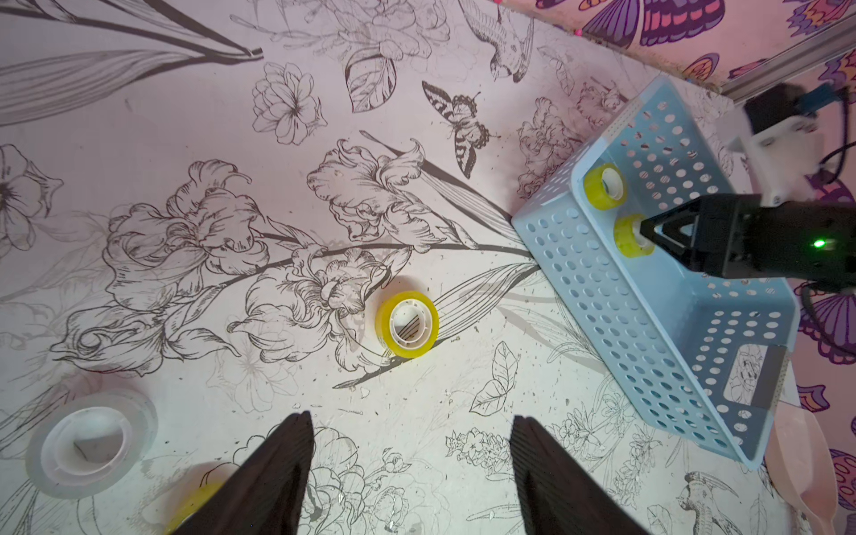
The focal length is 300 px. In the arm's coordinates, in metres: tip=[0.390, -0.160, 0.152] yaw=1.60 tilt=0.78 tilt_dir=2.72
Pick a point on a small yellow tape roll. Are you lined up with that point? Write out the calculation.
Small yellow tape roll: pixel (408, 320)
Where the gripper would land if lowered vertically: (340, 376)
Offset right in the image ≈ 0.053 m
Offset up in the image ≈ 0.038 m
Image right, in the arm's axes = (cos(yaw), sin(yaw)) = (cos(1.60), sin(1.60)) = (-0.029, 1.000)
Image up, in the arm's axes = (-sin(yaw), cos(yaw)) = (-1.000, -0.029)
Move = offset right × image right + offset up × image up = 0.053 × (-0.029, 1.000) + 0.038 × (-1.000, -0.029) = (-0.040, 0.052) m
New position = tip + move = (0.390, -0.160) + (-0.040, 0.052) = (0.350, -0.108) m
Distance to move = √((-0.040)² + 0.052²) = 0.066 m
Lined up (within 0.02 m)? 0.066 ≥ 0.02, so no
